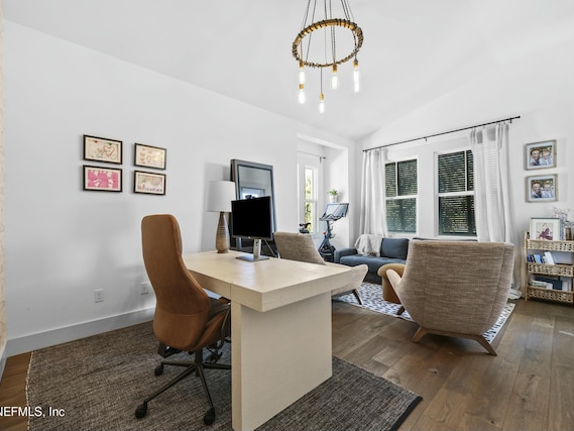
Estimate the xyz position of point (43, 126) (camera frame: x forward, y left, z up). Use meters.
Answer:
(2.27, 2.07, 0.75)

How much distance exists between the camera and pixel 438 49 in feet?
11.6

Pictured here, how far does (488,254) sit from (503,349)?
0.93 m

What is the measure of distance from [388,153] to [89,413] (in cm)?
544

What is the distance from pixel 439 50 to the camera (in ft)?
11.7

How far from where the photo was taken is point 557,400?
1693 mm

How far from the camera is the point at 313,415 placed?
1536mm

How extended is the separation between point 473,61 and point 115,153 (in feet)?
15.5

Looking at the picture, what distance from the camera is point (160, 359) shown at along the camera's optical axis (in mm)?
2100

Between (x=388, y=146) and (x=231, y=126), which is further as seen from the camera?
(x=388, y=146)

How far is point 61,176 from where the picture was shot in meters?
2.36

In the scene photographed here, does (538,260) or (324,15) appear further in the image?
(538,260)

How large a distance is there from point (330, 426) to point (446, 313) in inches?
54.2

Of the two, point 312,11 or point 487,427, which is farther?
point 312,11

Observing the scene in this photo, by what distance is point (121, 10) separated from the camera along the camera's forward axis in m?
2.26

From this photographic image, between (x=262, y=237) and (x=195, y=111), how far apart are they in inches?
81.0

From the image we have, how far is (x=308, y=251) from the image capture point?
9.62 ft

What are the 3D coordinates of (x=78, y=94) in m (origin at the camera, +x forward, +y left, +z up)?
(2.45, 1.91, 1.10)

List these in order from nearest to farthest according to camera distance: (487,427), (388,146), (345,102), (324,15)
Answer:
(487,427), (324,15), (345,102), (388,146)

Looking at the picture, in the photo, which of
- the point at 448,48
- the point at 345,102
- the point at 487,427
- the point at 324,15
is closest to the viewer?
the point at 487,427

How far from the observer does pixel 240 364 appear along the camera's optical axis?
4.53 ft

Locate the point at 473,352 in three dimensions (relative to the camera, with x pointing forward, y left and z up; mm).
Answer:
(2283, -1499, -1108)

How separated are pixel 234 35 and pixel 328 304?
2686 millimetres
